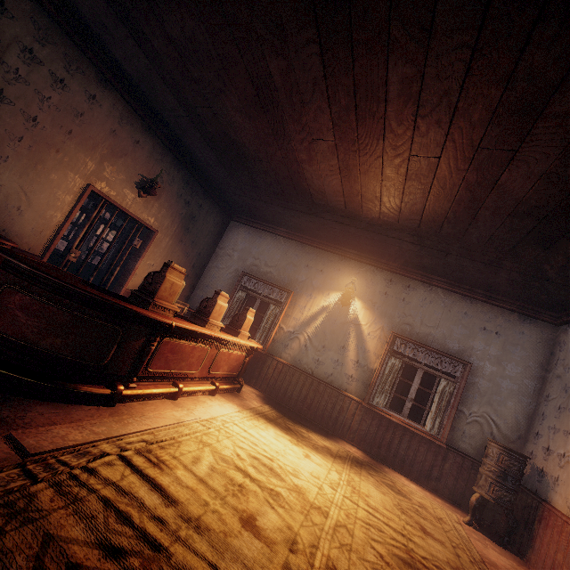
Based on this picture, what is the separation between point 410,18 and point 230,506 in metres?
3.98

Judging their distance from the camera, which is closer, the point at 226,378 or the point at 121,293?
the point at 226,378

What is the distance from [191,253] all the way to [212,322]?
3604 millimetres

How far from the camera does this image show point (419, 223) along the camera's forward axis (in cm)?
467

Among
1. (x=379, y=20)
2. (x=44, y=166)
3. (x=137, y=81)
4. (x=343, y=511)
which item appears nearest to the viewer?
(x=379, y=20)

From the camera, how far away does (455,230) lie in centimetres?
439

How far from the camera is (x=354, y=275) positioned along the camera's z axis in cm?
682

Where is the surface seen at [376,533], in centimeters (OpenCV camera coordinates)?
(89, 242, 277)

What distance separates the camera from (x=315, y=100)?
3.29 m

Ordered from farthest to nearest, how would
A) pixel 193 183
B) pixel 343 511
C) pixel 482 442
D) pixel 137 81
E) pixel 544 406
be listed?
1. pixel 193 183
2. pixel 482 442
3. pixel 544 406
4. pixel 137 81
5. pixel 343 511

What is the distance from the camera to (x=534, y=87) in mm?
2246

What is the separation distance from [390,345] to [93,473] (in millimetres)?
5482

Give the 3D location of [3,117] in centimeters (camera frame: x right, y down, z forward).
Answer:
(-356, -212, 360)

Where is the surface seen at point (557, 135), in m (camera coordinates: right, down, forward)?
(2.39, -1.31, 2.50)

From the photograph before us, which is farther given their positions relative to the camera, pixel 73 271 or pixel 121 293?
pixel 73 271

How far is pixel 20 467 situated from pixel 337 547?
232 centimetres

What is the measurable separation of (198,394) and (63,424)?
7.21 feet

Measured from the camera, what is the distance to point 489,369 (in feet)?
18.1

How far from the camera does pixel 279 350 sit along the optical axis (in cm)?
679

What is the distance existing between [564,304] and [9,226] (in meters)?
8.90

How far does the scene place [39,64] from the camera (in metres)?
3.72

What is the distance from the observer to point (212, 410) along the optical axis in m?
4.07

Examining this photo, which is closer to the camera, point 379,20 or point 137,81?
point 379,20
